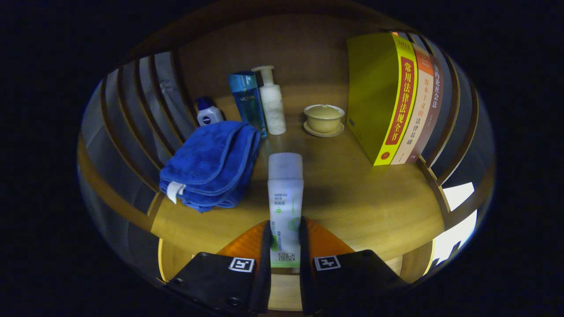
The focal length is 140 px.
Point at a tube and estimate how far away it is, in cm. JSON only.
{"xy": [285, 193], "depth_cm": 11.9}
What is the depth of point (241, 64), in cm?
28.2
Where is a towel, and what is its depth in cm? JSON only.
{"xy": [211, 162], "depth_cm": 21.1}
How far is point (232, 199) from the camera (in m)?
0.212
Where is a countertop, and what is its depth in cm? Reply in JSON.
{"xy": [352, 197], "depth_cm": 25.4}
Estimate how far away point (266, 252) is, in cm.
8.2
